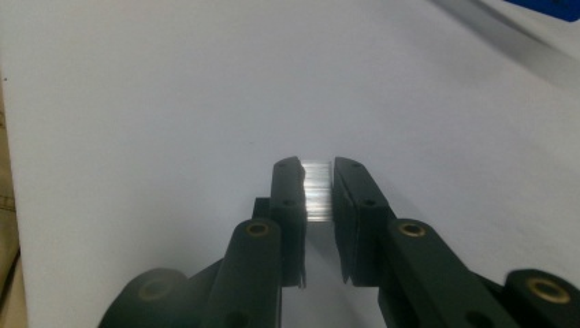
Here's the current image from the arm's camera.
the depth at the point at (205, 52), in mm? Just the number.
176
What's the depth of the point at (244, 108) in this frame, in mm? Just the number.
152
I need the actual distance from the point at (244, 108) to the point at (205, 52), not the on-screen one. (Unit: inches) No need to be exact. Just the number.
2
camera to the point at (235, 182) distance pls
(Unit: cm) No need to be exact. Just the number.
13
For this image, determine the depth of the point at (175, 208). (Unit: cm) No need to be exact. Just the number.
13
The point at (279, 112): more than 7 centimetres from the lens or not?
yep
